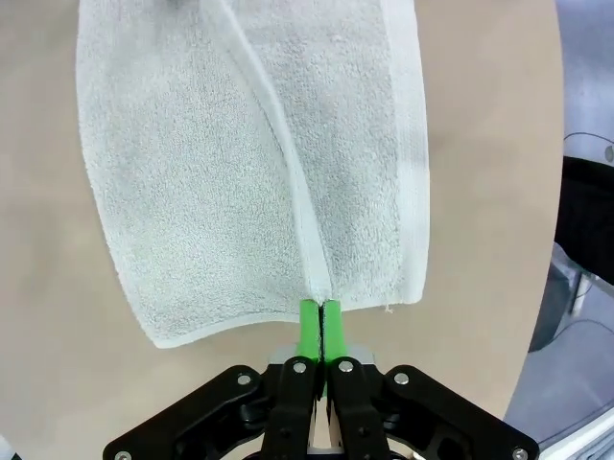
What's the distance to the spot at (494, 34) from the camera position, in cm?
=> approximately 16.8 cm
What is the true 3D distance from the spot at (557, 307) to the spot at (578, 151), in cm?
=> approximately 75.6 cm
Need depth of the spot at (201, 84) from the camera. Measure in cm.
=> approximately 16.5 cm
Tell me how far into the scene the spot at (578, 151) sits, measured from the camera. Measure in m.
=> approximately 1.137 m
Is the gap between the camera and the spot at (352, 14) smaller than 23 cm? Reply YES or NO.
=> YES
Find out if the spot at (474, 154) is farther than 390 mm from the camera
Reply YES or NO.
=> NO
